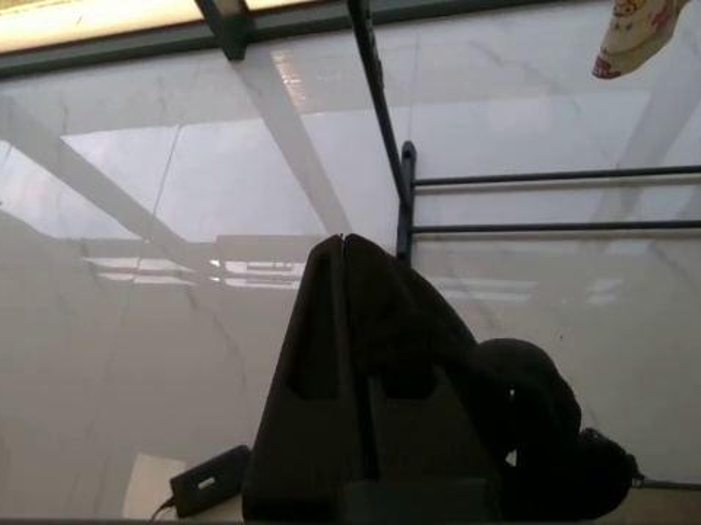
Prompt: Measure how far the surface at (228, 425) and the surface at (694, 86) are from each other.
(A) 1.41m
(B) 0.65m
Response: (A)

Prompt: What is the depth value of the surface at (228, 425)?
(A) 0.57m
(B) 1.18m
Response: (B)

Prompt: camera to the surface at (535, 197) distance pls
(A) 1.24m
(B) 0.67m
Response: (A)

